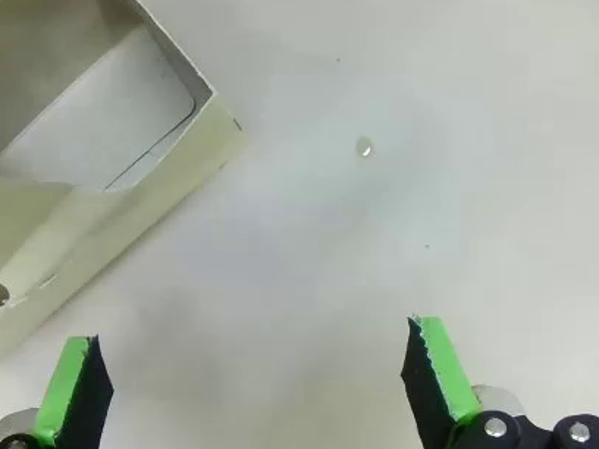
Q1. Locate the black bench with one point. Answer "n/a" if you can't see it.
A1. n/a

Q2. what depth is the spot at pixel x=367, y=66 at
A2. 242 millimeters

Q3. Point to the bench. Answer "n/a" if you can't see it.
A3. x=483, y=60

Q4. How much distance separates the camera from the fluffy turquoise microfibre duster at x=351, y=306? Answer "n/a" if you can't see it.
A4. n/a

